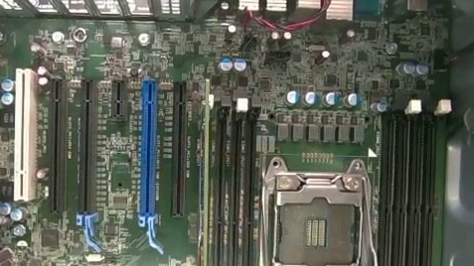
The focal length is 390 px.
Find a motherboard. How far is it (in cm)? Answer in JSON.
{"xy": [264, 159], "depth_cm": 26.7}
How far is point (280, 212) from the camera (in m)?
0.27
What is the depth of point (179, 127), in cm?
26.6
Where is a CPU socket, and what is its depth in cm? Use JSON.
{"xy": [318, 248], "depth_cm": 26.8}
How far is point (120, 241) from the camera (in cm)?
26.8
